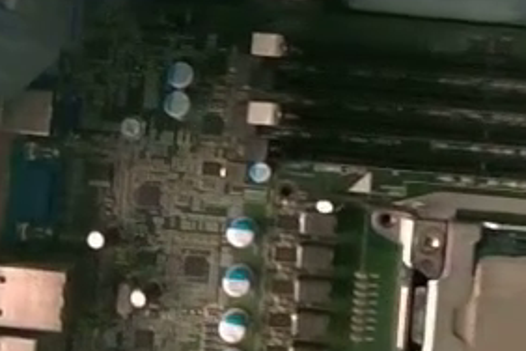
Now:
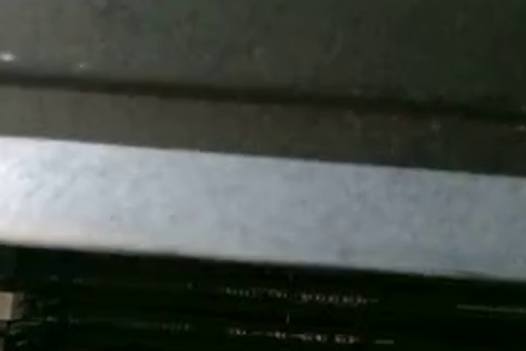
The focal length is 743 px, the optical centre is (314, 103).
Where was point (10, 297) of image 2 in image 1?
[269, 106]
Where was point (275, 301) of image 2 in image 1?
[472, 120]
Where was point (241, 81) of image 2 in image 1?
out of view
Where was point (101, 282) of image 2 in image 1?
[328, 103]
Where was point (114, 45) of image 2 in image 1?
out of view
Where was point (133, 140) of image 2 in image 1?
out of view
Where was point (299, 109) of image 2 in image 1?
out of view
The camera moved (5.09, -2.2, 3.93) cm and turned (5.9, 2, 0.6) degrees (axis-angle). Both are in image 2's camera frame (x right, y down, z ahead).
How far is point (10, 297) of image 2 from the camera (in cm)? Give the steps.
Match in image 1: (269, 106)
Lens distortion: small
Without the rotation = (269, 106) rotated by (-5.9, -2, -0.6) degrees = (243, 184)
Disparity in x = 243 - 10 = 233 px
Pixels from centre = 243 - 314 = -71 px
Depth = (focal length * move right - pixels from centre * move ahead) / disparity = (743 * 5.09 - (-71) * 3.93) / 233 = (3781.87 - (-279.03)) / 233 = 4060.9 / 233 = 17.4 cm
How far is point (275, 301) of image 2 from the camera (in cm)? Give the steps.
Match in image 1: (472, 120)
Lens distortion: small
Without the rotation = (472, 120) rotated by (-5.9, -2, -0.6) degrees = (447, 195)
Disparity in x = 447 - 275 = 172 px
Pixels from centre = 447 - 314 = 133 px
Depth = (focal length * move right - pixels from centre * move ahead) / disparity = (743 * 5.09 - 133 * 3.93) / 172 = (3781.87 - 522.69) / 172 = 3259.18 / 172 = 18.9 cm
